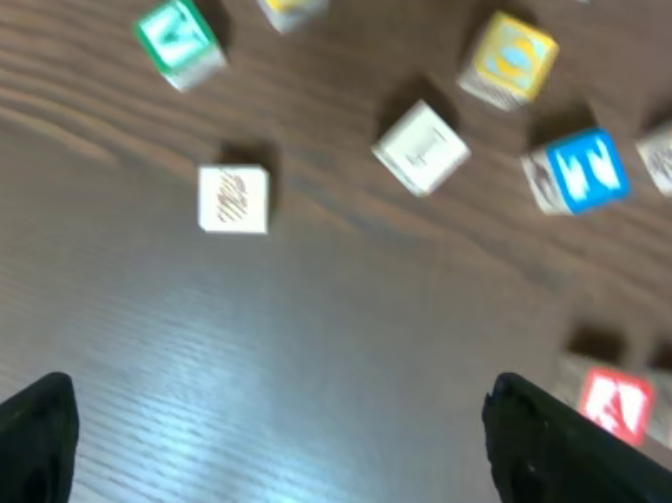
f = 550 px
**Question:** whats the distance to the block near (423,151) from the gripper fingers
**Answer:** Roughly 18.3cm.

